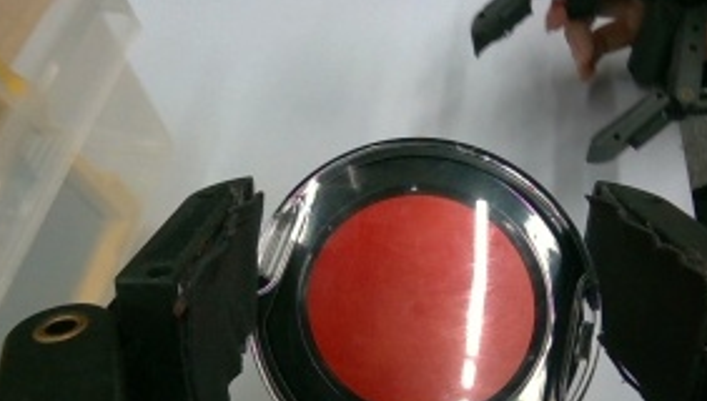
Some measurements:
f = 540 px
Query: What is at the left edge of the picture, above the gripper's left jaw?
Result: A clear plastic bin
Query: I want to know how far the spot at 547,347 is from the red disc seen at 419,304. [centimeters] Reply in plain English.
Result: Roughly 1.9 centimeters in a straight line.
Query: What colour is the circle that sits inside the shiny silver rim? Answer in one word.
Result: Red
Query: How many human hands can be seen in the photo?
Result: One
